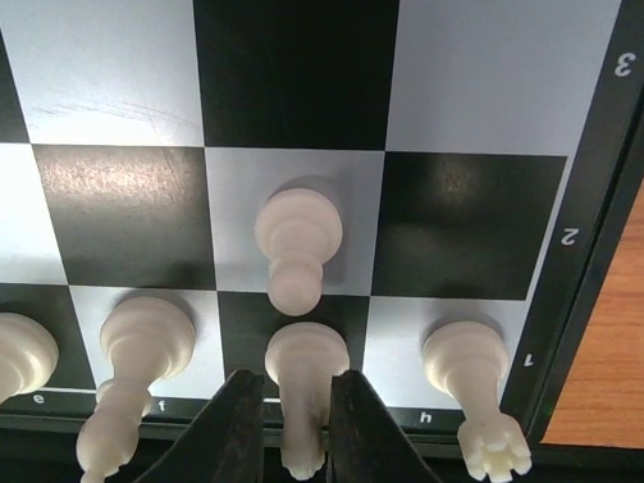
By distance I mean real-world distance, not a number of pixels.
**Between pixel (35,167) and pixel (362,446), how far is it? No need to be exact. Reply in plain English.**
It comes to 7 centimetres.

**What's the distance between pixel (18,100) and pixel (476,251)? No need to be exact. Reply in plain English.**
approx 9 centimetres

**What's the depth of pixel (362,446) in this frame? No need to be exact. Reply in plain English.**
Looks like 7 centimetres.

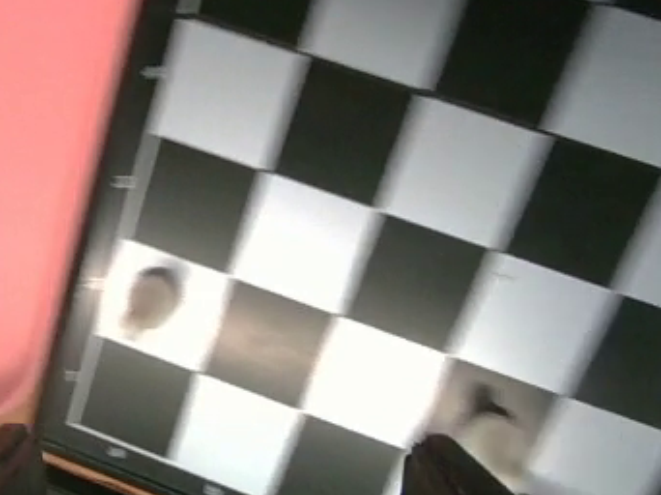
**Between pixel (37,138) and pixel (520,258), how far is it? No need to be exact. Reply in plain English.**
It comes to 14 centimetres.

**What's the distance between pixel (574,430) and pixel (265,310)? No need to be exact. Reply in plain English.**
approx 9 centimetres

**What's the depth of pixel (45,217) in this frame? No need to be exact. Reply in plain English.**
Looks like 22 centimetres.

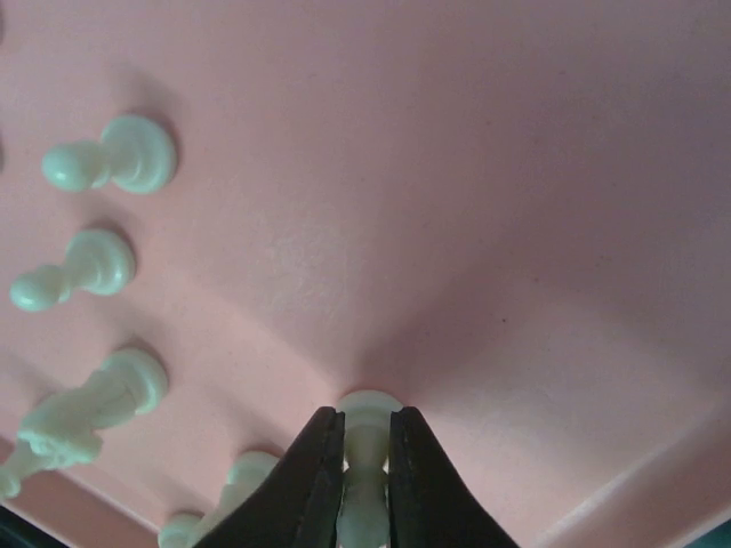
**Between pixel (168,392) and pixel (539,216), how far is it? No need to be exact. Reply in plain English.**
It comes to 10 centimetres.

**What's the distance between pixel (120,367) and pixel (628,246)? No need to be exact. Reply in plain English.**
approx 12 centimetres

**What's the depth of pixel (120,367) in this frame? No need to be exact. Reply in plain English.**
Looks like 11 centimetres.

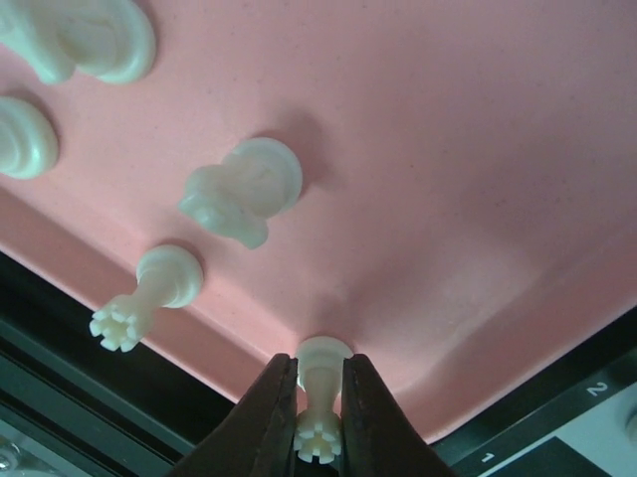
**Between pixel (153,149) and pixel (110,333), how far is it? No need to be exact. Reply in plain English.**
It comes to 4 centimetres.

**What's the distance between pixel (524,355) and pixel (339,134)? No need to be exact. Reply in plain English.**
approx 6 centimetres

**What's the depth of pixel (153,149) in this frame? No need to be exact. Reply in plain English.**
Looks like 9 centimetres.

